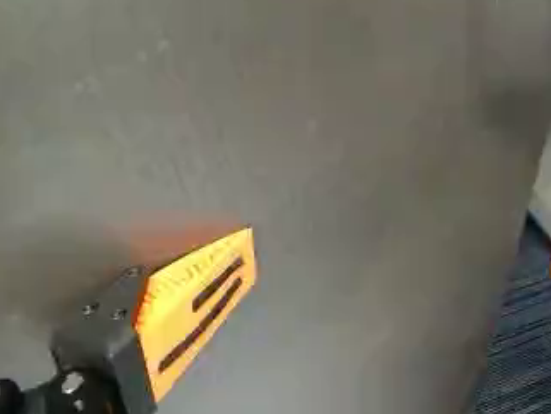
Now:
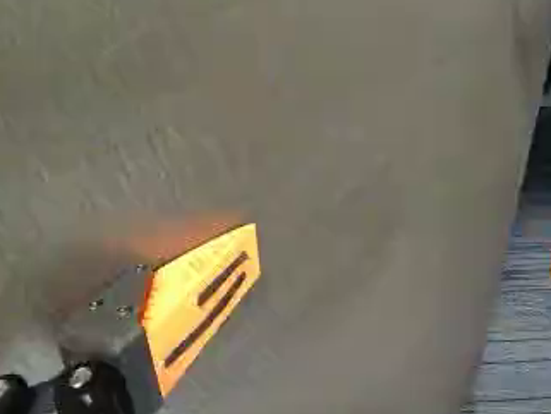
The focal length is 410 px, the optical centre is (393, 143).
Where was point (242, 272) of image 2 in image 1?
moved
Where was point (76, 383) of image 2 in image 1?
on the gripper
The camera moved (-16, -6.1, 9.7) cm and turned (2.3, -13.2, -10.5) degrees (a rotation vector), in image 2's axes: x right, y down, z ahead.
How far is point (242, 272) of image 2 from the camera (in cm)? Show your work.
Same point in image 1: it moved, so can't triangulate
Depth by eye ≈ 17.8 cm
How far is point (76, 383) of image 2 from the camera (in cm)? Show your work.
Same point in image 1: it moves with the camera, so can't triangulate
Depth by eye ≈ 9.9 cm
